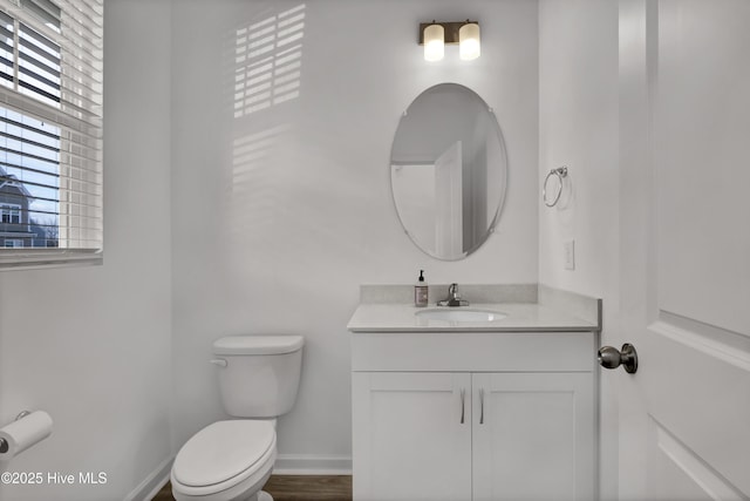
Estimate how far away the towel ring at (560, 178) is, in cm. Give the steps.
Opposite edges: (562, 166), (549, 207)
True size ≈ 18.7 cm
Apparent size = √((562 − 549)² + (207 − 166)²) = 43 px
Focal length ≈ 430 px
Distance from the camera = focal length × true size ÷ apparent size = 430 × 18.7 ÷ 43 = 187.0 cm
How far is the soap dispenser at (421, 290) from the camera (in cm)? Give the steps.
Opposite edges: (421, 269), (421, 307)
True size ≈ 18.4 cm
Apparent size = 307 − 269 = 38 px
Distance from the camera = focal length × true size ÷ apparent size = 430 × 18.4 ÷ 38 = 208.2 cm
